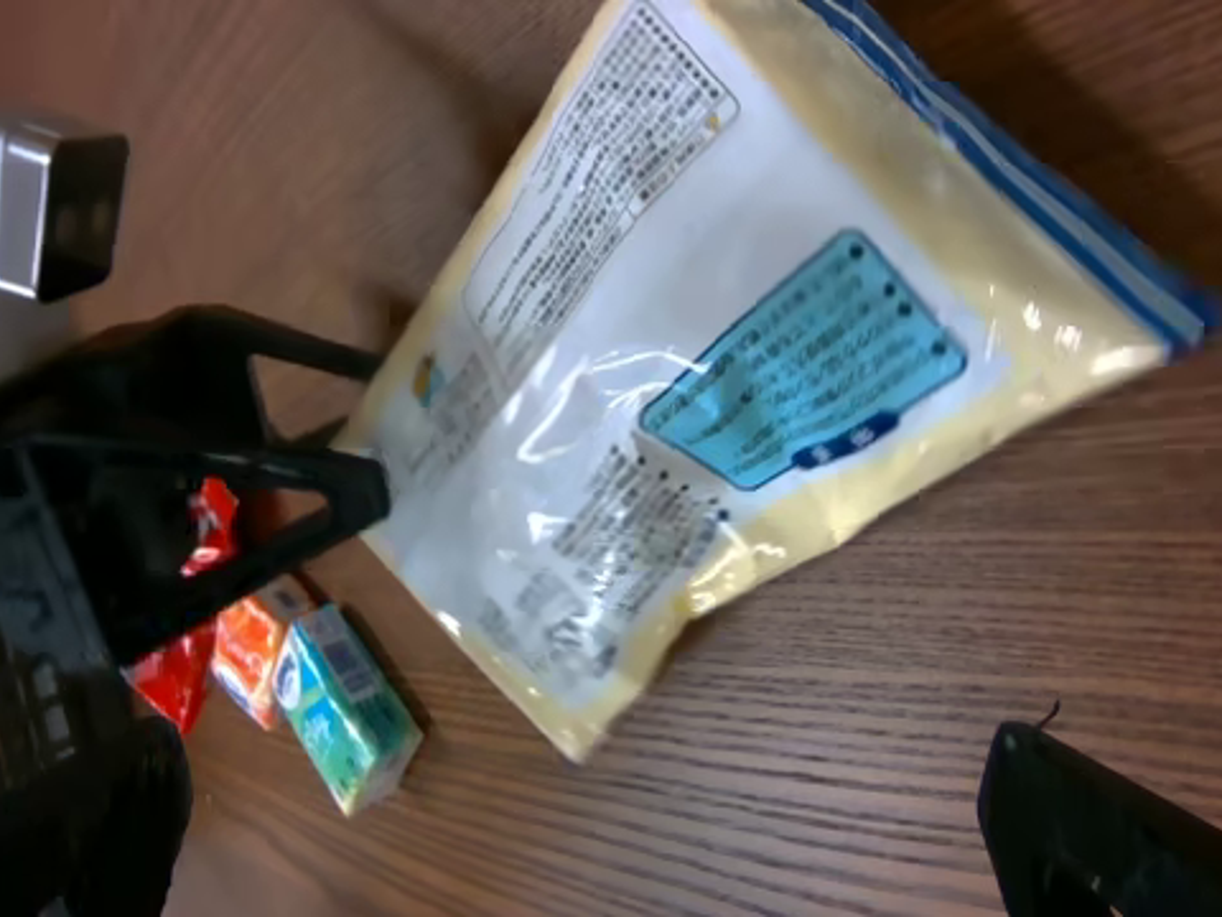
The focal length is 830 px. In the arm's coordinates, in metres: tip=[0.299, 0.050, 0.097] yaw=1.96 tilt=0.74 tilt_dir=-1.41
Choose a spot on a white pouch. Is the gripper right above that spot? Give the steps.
White pouch: pixel (782, 289)
Going straight down, the gripper lands at: (936, 520)
Gap right in the image ≈ -0.024 m
Gap up in the image ≈ 0.048 m
Image right, in the arm's axes = (cos(yaw), sin(yaw)) = (cos(1.96), sin(1.96)) = (-0.379, 0.925)
Image up, in the arm's axes = (-sin(yaw), cos(yaw)) = (-0.925, -0.379)
Move = gap right · image right + gap up · image up = -0.024 · (-0.379, 0.925) + 0.048 · (-0.925, -0.379) = (-0.035, -0.040) m
New position = tip + move = (0.299, 0.050) + (-0.035, -0.040) = (0.264, 0.010) m
Distance to move = √((-0.035)² + (-0.040)²) = 0.053 m
Lined up (within 0.02 m)? 0.053 ≥ 0.02, so no
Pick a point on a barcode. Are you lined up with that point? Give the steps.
Barcode: pixel (352, 673)
Going straight down, the gripper lands at: (936, 520)
Gap right in the image ≈ -0.222 m
Gap up in the image ≈ -0.122 m
Image right, in the arm's axes = (cos(yaw), sin(yaw)) = (cos(1.96), sin(1.96)) = (-0.379, 0.925)
Image up, in the arm's axes = (-sin(yaw), cos(yaw)) = (-0.925, -0.379)
Move = gap right · image right + gap up · image up = -0.222 · (-0.379, 0.925) + (-0.122) · (-0.925, -0.379) = (0.197, -0.159) m
New position = tip + move = (0.299, 0.050) + (0.197, -0.159) = (0.496, -0.109) m
Distance to move = √(0.197² + (-0.159)²) = 0.253 m
Lined up (within 0.02 m)? 0.253 ≥ 0.02, so no
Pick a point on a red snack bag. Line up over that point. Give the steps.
Red snack bag: pixel (171, 673)
Going straight down, the gripper lands at: (936, 520)
Gap right in the image ≈ -0.365 m
Gap up in the image ≈ -0.170 m
Image right, in the arm's axes = (cos(yaw), sin(yaw)) = (cos(1.96), sin(1.96)) = (-0.379, 0.925)
Image up, in the arm's axes = (-sin(yaw), cos(yaw)) = (-0.925, -0.379)
Move = gap right · image right + gap up · image up = -0.365 · (-0.379, 0.925) + (-0.170) · (-0.925, -0.379) = (0.296, -0.273) m
New position = tip + move = (0.299, 0.050) + (0.296, -0.273) = (0.595, -0.223) m
Distance to move = √(0.296² + (-0.273)²) = 0.403 m
Lined up before moving (within 0.02 m)? 0.403 ≥ 0.02, so no
